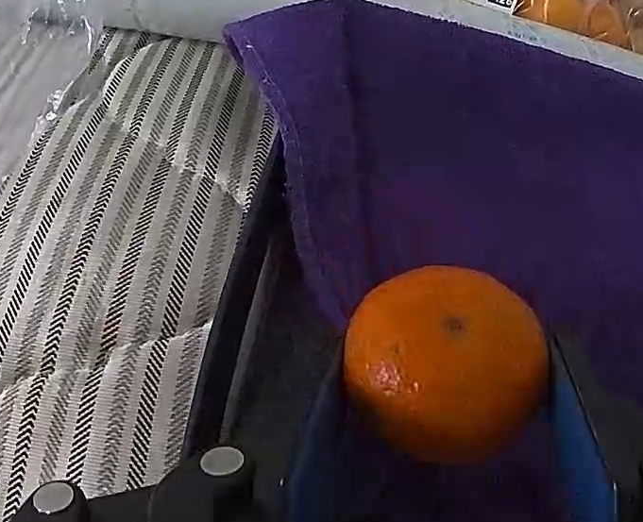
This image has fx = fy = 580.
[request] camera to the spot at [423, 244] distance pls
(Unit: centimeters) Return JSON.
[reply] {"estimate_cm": 17.3}
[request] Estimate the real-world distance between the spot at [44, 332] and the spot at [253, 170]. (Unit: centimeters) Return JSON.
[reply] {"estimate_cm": 8.6}
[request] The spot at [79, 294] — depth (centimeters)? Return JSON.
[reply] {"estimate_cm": 15.5}
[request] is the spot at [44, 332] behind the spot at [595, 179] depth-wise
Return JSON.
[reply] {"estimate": false}
